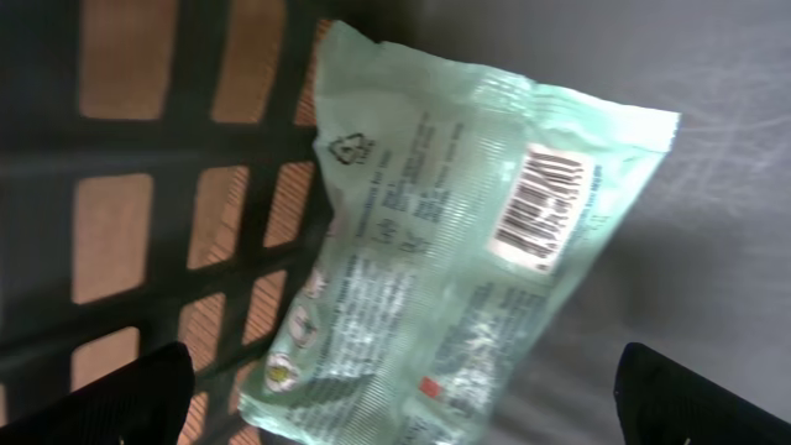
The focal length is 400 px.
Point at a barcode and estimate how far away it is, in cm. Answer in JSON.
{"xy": [548, 199], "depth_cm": 9.1}
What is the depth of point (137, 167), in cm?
7.3
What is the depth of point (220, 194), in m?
0.093
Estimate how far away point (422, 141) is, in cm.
9.4
